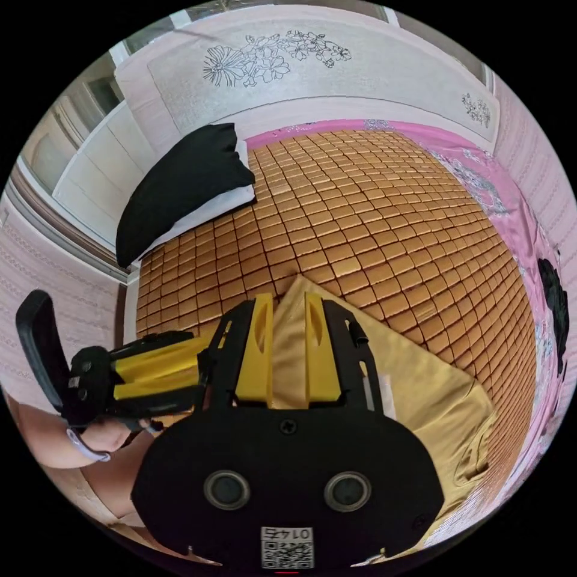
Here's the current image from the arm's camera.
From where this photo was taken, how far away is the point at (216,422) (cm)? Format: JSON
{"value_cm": 4.3}

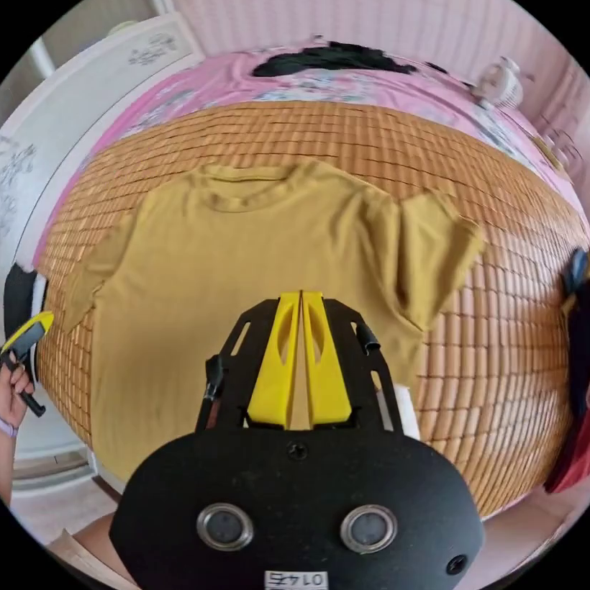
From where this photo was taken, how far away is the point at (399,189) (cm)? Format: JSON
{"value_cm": 27.1}

